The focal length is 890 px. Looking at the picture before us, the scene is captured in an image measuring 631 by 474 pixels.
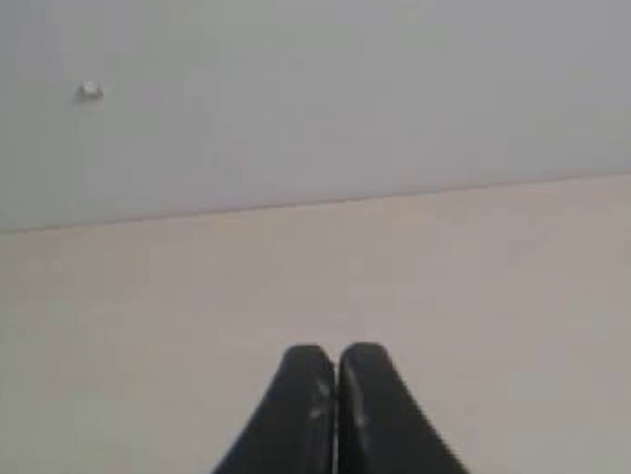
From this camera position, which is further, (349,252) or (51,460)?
(349,252)

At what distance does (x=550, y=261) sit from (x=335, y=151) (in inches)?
7.62

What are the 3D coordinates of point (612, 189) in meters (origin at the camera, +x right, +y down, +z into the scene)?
(0.215, -0.035, 0.644)

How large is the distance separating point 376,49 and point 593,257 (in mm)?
210

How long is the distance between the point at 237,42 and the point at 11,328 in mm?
276

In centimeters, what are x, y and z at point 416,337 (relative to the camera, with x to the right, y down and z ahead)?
(6.3, 6.2, 56.1)

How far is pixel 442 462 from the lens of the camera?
8.9cm

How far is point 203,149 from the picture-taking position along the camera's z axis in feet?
2.381

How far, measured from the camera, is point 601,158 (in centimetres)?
64.7

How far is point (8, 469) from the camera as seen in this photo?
21.98 inches

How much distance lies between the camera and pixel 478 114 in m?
0.649

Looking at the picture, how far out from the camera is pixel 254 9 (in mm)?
643

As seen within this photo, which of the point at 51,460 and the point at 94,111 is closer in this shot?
the point at 51,460

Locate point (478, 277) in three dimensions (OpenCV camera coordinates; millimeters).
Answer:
(108, 27, 596)

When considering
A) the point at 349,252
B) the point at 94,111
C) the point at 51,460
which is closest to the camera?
the point at 51,460

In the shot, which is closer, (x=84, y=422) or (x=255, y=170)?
(x=84, y=422)

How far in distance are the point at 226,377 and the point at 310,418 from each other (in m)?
0.489

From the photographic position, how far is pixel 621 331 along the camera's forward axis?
0.521 metres

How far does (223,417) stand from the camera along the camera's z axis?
548mm

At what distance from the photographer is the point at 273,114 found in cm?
69.1

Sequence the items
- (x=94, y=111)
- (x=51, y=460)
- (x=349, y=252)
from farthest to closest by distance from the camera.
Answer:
(x=94, y=111)
(x=349, y=252)
(x=51, y=460)

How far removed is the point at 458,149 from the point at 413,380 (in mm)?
210

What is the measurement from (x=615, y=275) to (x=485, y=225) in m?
0.110
